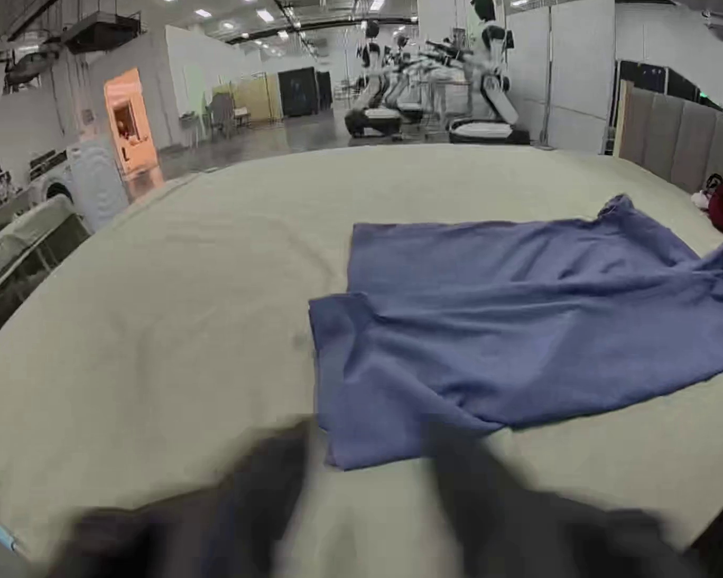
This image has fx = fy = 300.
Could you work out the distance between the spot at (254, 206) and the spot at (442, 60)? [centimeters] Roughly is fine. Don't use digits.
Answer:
Two hundred sixty centimetres
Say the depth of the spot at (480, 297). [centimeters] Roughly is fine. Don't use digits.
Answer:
Twenty-nine centimetres
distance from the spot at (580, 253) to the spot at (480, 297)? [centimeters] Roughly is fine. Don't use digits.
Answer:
Nineteen centimetres
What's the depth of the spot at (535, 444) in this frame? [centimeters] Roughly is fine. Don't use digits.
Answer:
Seventeen centimetres
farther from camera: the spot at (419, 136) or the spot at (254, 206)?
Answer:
The spot at (419, 136)
